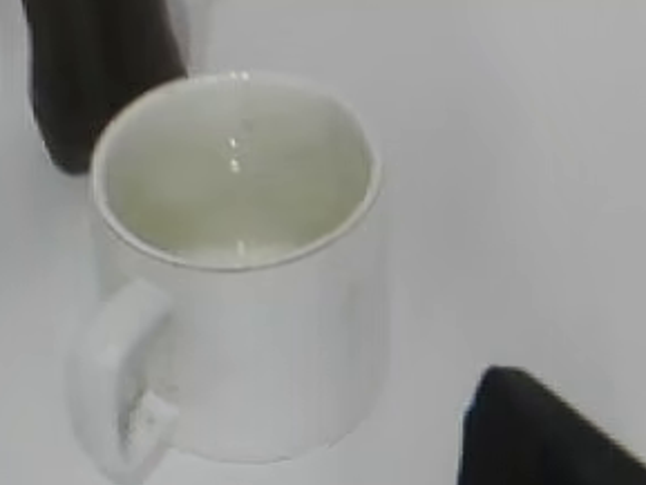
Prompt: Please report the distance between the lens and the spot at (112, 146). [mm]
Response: Close to 289 mm.

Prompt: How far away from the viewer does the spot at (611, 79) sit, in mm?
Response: Roughly 422 mm from the viewpoint.

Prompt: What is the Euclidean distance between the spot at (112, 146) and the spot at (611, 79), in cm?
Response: roughly 21.1 cm

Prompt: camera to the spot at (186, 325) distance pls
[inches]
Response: 10.6 in from the camera.

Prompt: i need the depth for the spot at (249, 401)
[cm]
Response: It's 28.8 cm away.

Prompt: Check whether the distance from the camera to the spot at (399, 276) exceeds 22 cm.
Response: Yes

